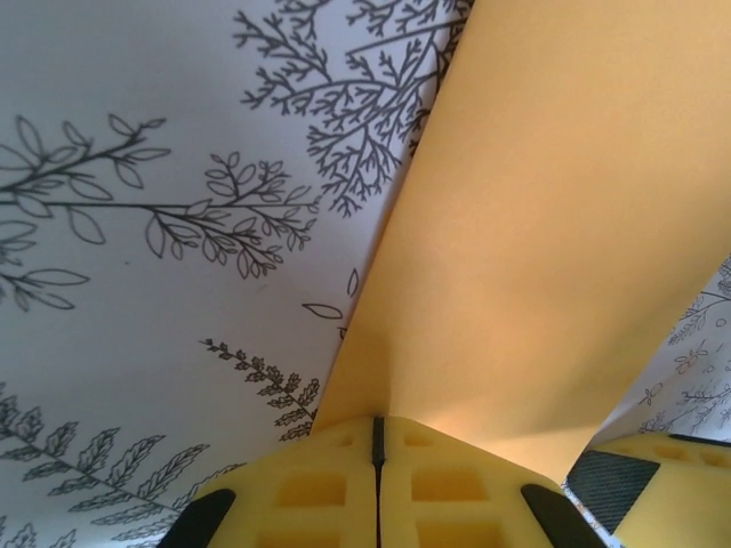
In this photo, does the surface at (353, 120) lie less than 2.9 centimetres from the point the shot was taken from?
[A] No
[B] Yes
A
Please tell me the depth of the surface at (439, 333) as seen from the camera.
[A] 16.3 centimetres
[B] 8.7 centimetres
[C] 4.6 centimetres
B
At what distance from the camera does the surface at (316, 299) appear?
[A] 7.4 centimetres
[B] 10.4 centimetres
A
If I'm looking through this camera, how far away is the surface at (524, 206)?
[A] 8.2 centimetres
[B] 13.3 centimetres
A
If I drew a straight line from the surface at (663, 146) to the surface at (439, 333), how long would it be?
[A] 6.0 centimetres
[B] 19.8 centimetres
[C] 10.9 centimetres
[D] 3.3 centimetres
A
what depth is the surface at (663, 146) at
[A] 18.7 centimetres
[B] 26.8 centimetres
[C] 9.0 centimetres
[D] 13.0 centimetres
C
Give me the depth of the surface at (224, 236).
[A] 3.5 centimetres
[B] 6.3 centimetres
B
What is the distance between the camera and the surface at (395, 244)?
[A] 4.6 centimetres
[B] 7.5 centimetres
B
